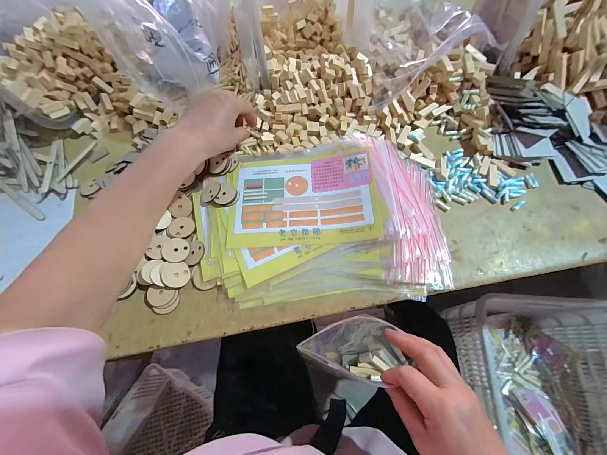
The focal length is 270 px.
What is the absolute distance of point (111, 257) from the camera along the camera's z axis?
0.256 meters

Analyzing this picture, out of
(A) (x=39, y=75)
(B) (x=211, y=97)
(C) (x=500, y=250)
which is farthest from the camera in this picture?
(A) (x=39, y=75)

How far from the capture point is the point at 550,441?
2.608ft

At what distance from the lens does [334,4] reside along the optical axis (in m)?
0.475

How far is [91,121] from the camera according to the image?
459 mm

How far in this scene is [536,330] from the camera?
0.982 m

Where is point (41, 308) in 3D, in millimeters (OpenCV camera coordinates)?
(-207, 64, 210)

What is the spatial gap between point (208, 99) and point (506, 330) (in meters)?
1.210

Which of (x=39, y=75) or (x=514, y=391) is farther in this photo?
(x=514, y=391)

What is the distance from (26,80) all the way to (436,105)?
65.5 centimetres

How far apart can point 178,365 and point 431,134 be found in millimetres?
1152

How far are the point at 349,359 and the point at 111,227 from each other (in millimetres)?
422

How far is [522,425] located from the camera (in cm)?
84.3

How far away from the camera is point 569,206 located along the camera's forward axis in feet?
1.287

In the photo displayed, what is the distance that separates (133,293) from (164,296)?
0.044 m

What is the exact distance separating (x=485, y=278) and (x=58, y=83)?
2.322ft

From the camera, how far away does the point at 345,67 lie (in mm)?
445

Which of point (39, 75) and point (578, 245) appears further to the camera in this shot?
point (39, 75)

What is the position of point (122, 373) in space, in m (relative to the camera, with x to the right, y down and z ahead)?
(-0.757, 0.613, 1.110)

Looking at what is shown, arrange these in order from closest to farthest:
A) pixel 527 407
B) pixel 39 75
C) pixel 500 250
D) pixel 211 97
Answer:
pixel 211 97 < pixel 500 250 < pixel 39 75 < pixel 527 407

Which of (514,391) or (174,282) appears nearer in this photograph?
(174,282)

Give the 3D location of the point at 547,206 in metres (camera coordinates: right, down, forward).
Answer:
(0.362, -0.031, 0.393)

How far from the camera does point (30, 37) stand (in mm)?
441
